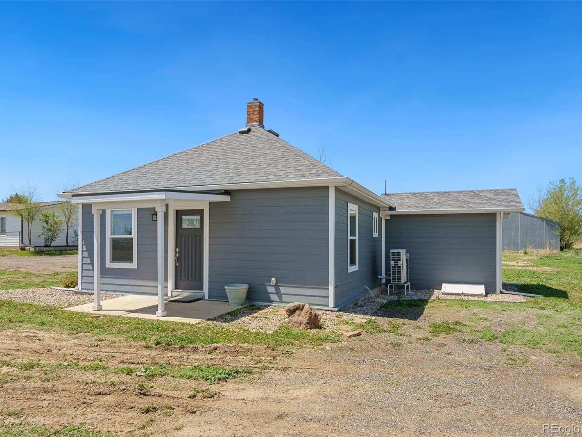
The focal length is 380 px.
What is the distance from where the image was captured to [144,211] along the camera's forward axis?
373 inches

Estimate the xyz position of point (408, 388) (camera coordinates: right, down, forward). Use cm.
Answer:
(121, 175, 397)

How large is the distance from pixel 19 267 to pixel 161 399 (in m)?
18.3

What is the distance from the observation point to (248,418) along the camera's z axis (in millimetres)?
3191

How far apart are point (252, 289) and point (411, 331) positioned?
3.50 m

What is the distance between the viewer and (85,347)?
5172 mm

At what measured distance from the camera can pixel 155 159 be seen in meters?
11.1

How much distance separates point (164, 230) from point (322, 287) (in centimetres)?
414

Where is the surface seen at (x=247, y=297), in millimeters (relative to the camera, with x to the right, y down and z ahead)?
(-978, 1764, 8540)

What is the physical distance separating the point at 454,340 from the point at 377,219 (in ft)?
21.7

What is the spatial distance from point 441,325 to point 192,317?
4.64 meters

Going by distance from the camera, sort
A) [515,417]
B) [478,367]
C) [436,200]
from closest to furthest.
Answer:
[515,417] < [478,367] < [436,200]

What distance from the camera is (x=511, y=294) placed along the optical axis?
1142 cm

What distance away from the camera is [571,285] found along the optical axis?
1305 cm

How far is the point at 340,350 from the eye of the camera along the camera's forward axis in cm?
538

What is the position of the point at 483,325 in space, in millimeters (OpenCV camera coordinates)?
(3552, 1979, 7169)

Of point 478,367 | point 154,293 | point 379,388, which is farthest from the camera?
point 154,293

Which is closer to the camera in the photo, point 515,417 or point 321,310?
point 515,417

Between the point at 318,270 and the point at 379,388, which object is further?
the point at 318,270

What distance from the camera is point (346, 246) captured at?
8.90 m

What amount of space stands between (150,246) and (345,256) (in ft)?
15.6

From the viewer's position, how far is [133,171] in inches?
419

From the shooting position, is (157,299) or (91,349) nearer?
(91,349)
